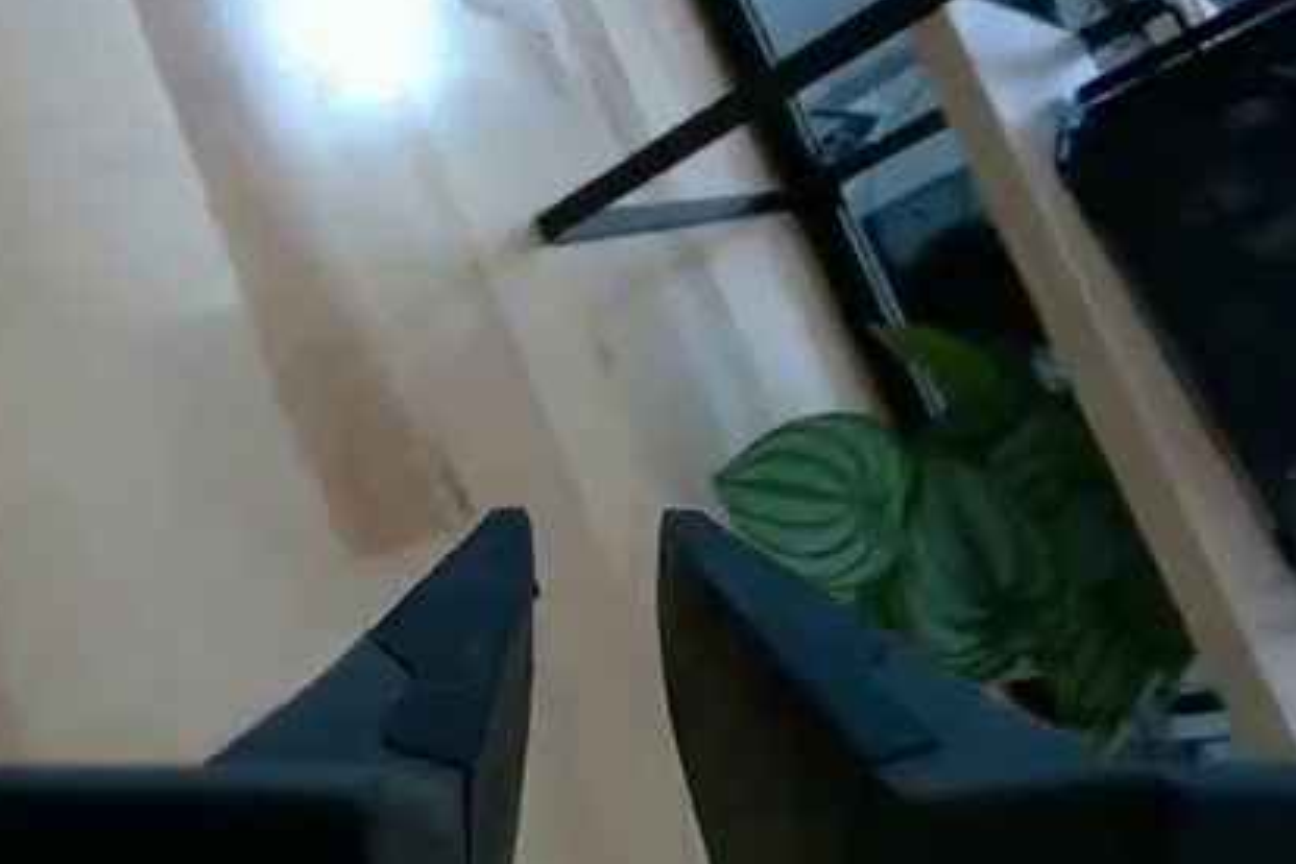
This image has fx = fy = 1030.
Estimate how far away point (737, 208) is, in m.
0.469
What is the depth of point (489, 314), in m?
0.324
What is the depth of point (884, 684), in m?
0.068
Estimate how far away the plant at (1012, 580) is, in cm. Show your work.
Actual span ≈ 12.6 cm
Opposite edges: (864, 417), (1129, 709)
Apparent span = √((1129 − 864)² + (709 − 417)²) = 394 px
Distance = focal length × actual span / apparent span = 1030 × 12.6 / 394 = 32.9 cm
